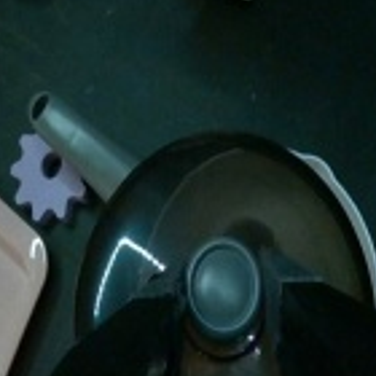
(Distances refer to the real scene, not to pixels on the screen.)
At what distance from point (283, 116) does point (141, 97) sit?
0.09 m

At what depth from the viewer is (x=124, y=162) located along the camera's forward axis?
22.6 centimetres

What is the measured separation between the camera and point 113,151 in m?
0.23

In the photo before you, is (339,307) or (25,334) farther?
(25,334)

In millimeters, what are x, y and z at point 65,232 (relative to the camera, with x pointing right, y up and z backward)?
(-70, -20, -246)

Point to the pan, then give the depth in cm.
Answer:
(73, 143), 22.8 cm

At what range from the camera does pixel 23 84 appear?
28.0 cm

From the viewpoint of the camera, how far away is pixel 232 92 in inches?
9.83

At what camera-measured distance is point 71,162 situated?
0.23m

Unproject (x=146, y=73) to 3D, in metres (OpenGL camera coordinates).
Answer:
(-0.025, 0.052, -0.264)

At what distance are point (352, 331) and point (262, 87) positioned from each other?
173 millimetres

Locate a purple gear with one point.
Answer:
(49, 181)

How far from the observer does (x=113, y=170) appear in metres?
0.22

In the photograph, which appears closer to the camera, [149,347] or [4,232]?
[149,347]

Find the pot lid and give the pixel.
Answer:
[178, 218]

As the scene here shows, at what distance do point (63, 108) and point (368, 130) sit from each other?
0.17m

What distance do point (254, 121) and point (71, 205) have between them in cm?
11.1

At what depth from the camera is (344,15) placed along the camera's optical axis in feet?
0.82

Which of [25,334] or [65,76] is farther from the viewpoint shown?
[65,76]

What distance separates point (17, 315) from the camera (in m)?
0.23
